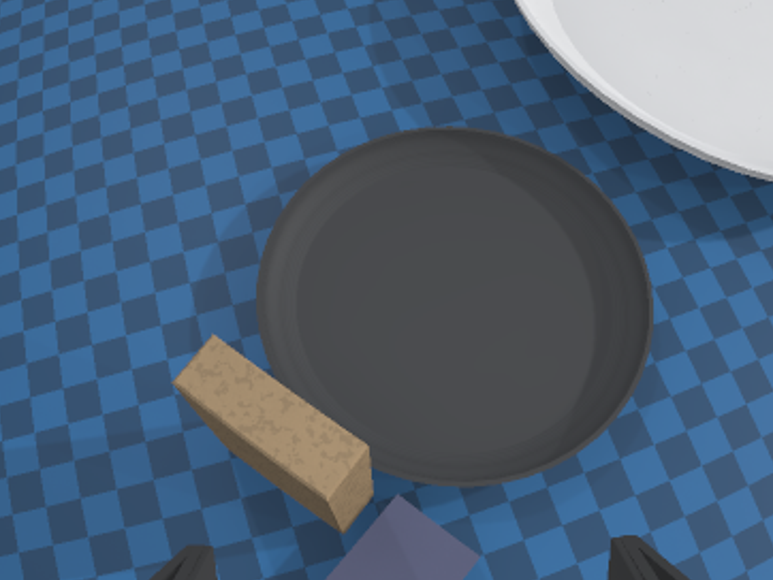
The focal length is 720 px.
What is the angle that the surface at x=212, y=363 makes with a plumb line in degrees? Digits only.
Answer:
90
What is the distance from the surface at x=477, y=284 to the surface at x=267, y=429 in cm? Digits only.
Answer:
11.9
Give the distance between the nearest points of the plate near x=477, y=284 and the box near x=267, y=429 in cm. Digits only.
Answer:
0.4
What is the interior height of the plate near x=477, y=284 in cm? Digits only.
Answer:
1.0
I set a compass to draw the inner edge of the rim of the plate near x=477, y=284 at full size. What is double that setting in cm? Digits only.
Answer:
14.2
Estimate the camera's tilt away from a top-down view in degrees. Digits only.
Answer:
26
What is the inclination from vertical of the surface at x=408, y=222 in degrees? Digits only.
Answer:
90
